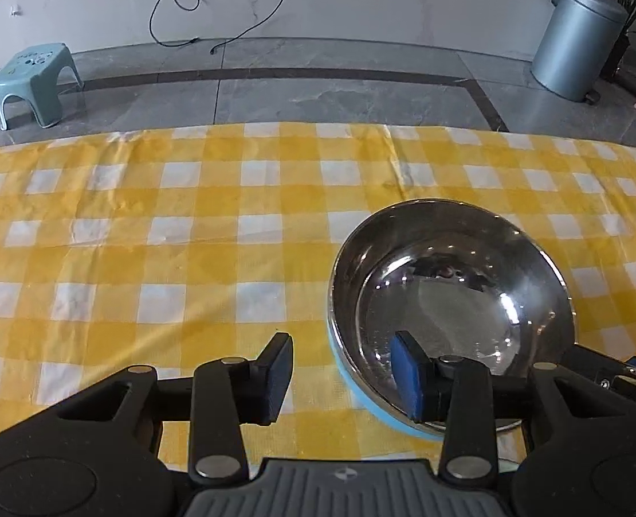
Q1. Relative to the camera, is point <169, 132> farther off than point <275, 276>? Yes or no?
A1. yes

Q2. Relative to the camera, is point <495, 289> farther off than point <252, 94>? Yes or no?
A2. no

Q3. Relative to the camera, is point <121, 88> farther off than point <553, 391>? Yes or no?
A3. yes

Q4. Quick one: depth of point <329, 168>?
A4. about 340 millimeters

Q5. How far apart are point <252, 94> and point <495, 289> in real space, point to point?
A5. about 1015 millimeters

